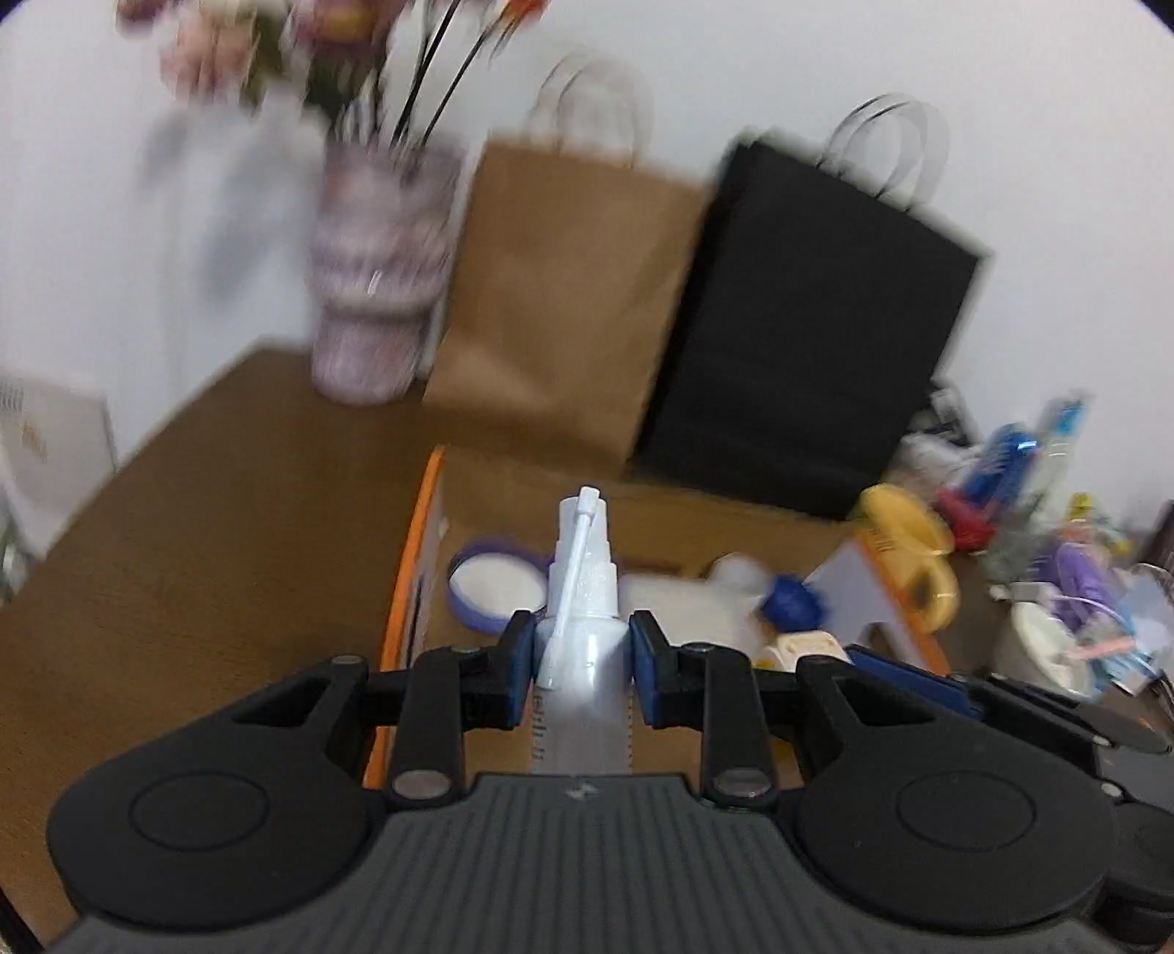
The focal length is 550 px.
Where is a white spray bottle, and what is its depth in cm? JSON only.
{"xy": [580, 647], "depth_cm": 12.9}
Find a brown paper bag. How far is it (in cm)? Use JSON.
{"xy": [577, 249], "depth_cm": 45.4}
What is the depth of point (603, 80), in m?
0.409
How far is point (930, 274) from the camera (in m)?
0.398
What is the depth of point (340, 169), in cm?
35.5
